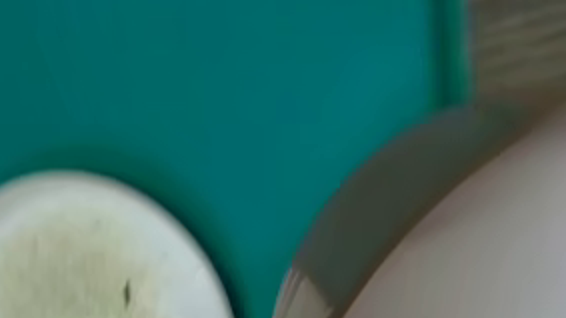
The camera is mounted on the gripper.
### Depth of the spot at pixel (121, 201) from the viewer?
32.5cm

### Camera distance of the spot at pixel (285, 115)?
32.0cm

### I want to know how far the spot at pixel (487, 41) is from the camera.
29.9cm

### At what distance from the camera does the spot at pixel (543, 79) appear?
29.4cm

